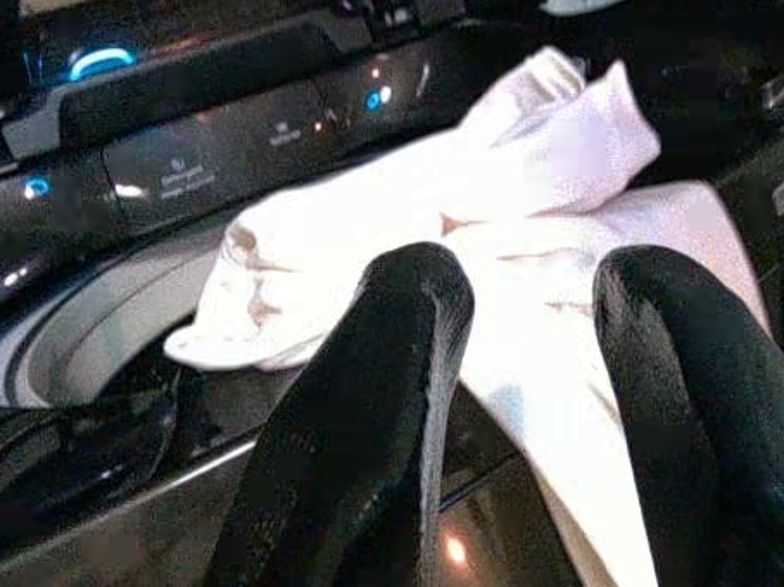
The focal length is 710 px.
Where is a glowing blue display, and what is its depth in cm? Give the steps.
Location: (97, 61)
Endpoints: (71, 70), (130, 52)
Size in the image = sqrt((130 - 71)**2 + (70 - 52)**2) = 62 px
Actual size ~ 4.4 cm
Depth = focal length * actual size / size in the image = 710 * 4.4 / 62 = 50.4 cm
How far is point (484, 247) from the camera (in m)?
0.27
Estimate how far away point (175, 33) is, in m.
0.57
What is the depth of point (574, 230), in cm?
27.7
